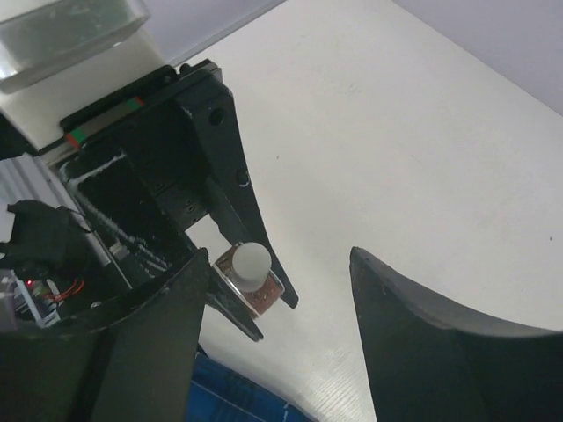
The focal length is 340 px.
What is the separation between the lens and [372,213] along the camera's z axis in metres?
0.533

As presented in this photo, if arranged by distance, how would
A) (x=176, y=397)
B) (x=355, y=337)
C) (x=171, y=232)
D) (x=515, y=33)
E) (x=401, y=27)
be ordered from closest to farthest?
(x=176, y=397), (x=171, y=232), (x=355, y=337), (x=515, y=33), (x=401, y=27)

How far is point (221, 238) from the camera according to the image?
0.529m

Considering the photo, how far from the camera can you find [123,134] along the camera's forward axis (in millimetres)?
128

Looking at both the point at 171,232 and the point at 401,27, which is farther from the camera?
the point at 401,27

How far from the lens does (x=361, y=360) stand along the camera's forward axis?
0.455 m

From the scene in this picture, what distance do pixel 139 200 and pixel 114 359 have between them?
77 millimetres

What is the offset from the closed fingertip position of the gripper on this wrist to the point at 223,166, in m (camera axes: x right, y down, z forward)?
(-0.025, -0.039, 0.003)

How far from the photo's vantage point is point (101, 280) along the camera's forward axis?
49.6 cm

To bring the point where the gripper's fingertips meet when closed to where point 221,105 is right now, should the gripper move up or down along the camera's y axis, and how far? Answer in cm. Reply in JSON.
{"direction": "up", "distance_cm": 6.2}

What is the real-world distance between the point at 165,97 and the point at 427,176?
0.506 meters

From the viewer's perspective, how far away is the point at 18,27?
0.077 m

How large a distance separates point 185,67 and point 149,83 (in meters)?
0.023

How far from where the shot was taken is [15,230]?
1.255 ft

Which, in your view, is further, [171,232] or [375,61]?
[375,61]

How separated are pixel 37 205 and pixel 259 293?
384 mm

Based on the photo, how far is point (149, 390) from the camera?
0.083 m

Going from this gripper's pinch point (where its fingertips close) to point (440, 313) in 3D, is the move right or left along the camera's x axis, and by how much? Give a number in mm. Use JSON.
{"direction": "right", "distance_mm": 38}

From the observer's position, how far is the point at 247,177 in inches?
6.45

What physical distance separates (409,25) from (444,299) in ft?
2.442

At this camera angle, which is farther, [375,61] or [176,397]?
[375,61]

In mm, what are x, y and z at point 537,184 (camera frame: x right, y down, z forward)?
(405, -50, 540)

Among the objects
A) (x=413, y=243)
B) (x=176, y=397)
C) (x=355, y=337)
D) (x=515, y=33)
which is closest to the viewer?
(x=176, y=397)

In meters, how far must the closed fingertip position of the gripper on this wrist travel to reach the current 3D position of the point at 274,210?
0.393

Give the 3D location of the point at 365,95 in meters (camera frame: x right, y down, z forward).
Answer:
(0.150, -0.218, 0.619)

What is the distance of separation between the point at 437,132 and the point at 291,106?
25.7 centimetres

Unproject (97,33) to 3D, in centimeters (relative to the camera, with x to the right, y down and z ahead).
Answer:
(-4.6, -4.6, 8.5)
